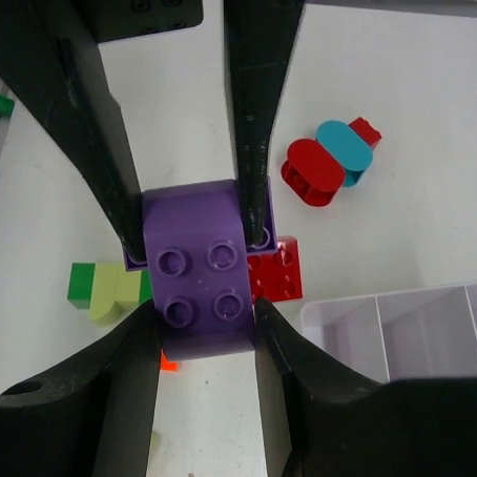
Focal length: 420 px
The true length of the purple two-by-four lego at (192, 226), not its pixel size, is 5.9cm.
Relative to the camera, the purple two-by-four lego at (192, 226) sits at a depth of 13.4cm.
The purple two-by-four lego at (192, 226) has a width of 3.1cm.
